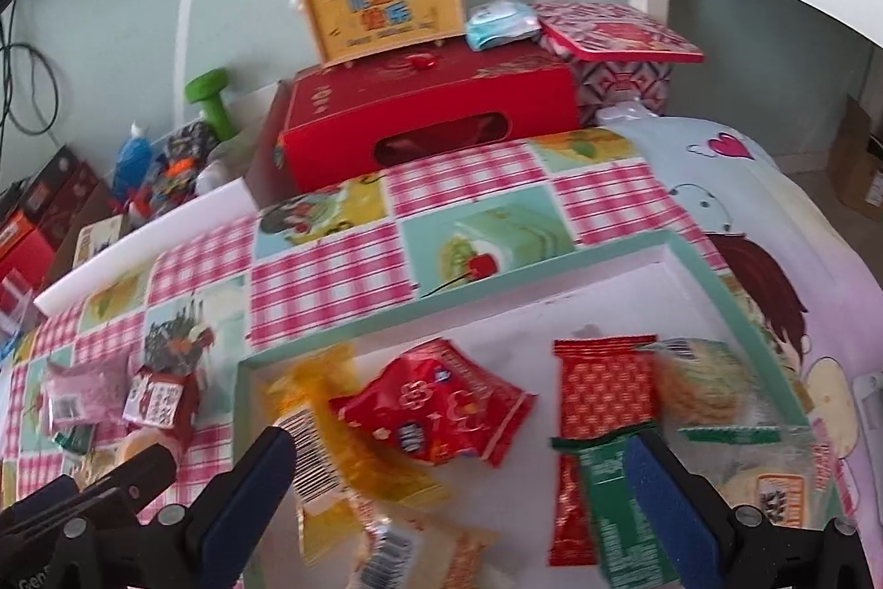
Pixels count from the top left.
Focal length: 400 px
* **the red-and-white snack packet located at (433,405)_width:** 7 centimetres.
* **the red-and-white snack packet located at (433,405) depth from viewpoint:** 18 centimetres.
